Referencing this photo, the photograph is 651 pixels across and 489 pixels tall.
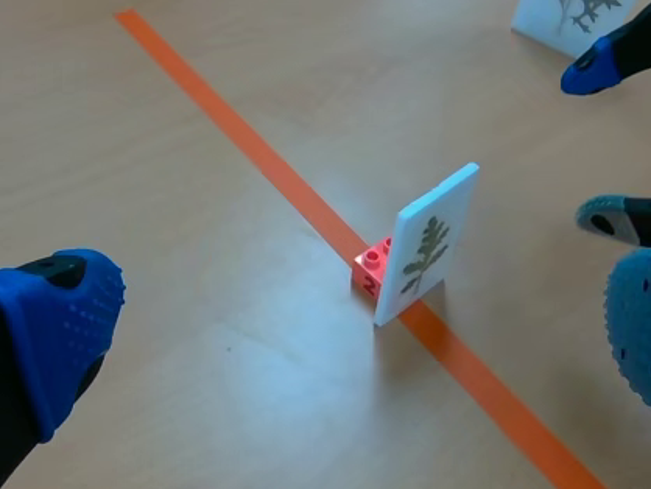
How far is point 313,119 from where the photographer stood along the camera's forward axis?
0.468 meters

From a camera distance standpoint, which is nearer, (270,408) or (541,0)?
(270,408)

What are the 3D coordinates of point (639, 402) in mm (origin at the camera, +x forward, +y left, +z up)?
(332, -170, -86)

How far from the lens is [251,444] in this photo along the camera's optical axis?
0.308 meters

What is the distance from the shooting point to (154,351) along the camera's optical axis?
1.113ft

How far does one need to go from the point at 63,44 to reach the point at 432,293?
1.241 ft

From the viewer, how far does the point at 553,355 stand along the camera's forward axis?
0.349 meters

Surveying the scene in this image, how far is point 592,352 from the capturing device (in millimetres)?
350

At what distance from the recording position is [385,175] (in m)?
0.434

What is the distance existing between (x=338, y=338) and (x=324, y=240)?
72 mm

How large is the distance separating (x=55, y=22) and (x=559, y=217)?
45.2 cm

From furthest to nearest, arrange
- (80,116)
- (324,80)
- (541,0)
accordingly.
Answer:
(541,0), (324,80), (80,116)

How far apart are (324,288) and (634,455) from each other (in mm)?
188

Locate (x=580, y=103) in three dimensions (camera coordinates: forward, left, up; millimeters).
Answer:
(497, -206, 114)

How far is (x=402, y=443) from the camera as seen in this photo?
0.312m

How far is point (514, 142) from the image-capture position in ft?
1.523

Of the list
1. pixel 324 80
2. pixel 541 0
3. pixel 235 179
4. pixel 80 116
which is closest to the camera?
pixel 235 179

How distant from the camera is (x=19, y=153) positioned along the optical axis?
1.417 ft

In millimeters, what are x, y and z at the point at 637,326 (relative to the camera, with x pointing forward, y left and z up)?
(101, -52, -14)

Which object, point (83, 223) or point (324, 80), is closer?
point (83, 223)

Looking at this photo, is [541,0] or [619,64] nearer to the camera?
[619,64]

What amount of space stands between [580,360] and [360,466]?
141mm

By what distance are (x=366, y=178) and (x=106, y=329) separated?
1.097ft
